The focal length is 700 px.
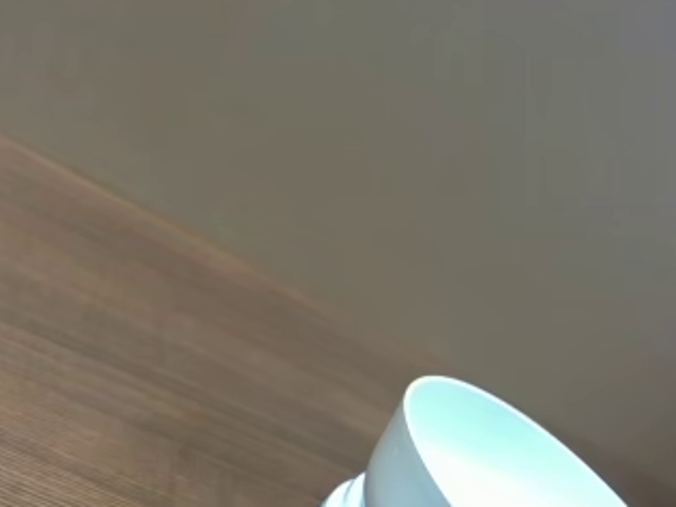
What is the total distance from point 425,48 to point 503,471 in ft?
1.09

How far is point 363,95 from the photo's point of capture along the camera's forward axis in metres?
0.59

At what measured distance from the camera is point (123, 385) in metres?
0.38

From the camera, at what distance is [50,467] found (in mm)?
301

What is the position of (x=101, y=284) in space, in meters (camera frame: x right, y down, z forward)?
(-0.160, 0.020, 0.455)

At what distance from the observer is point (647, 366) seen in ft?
2.49

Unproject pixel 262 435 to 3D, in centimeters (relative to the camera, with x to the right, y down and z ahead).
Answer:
(-4.7, 11.3, 42.7)

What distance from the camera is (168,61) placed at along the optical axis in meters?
0.56

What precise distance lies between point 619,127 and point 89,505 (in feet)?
1.74

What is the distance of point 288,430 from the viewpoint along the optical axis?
45.0cm

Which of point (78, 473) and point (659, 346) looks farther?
point (659, 346)

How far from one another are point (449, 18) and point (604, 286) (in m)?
0.30

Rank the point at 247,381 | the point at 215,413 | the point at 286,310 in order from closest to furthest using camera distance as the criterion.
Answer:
the point at 215,413 < the point at 247,381 < the point at 286,310

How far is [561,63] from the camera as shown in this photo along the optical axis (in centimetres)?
60.7

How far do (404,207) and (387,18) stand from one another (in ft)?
0.53

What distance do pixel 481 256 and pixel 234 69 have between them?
28.2 centimetres

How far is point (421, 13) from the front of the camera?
1.876 feet

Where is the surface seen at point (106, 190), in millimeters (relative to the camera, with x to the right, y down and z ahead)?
(-199, -55, 580)

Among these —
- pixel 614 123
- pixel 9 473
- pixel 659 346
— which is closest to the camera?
pixel 9 473

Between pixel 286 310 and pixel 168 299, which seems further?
pixel 286 310

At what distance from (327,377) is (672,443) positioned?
0.47 meters

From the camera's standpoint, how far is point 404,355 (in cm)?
67.1

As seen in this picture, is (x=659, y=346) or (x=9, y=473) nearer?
(x=9, y=473)
